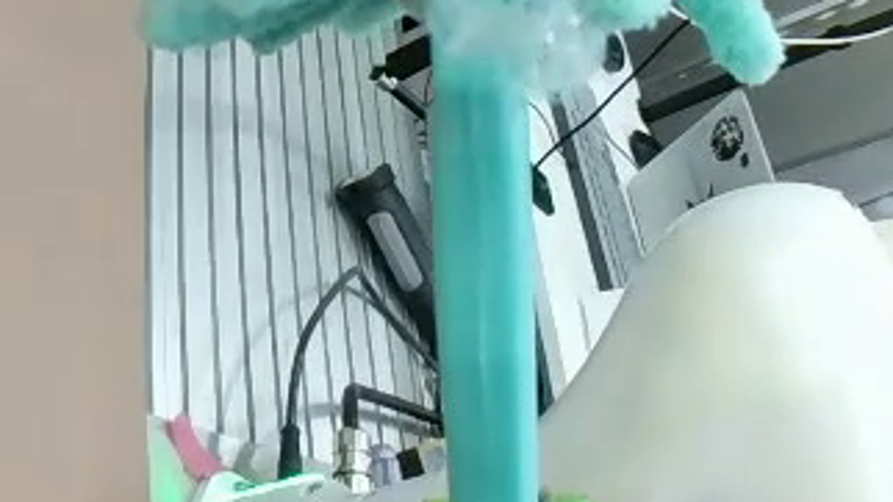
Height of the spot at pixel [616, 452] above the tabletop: 0.141 metres.
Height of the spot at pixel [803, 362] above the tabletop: 0.223 metres.
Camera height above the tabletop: 0.259 metres.
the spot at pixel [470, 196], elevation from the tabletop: 0.224 metres.
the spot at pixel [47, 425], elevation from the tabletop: 0.000 metres.
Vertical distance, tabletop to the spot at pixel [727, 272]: 0.205 metres.
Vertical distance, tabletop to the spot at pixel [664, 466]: 0.159 metres.
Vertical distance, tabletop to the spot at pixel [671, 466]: 0.162 metres.
